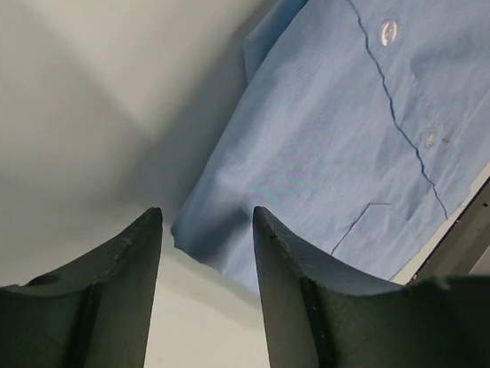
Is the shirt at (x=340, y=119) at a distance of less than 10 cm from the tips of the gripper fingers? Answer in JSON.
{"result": true}
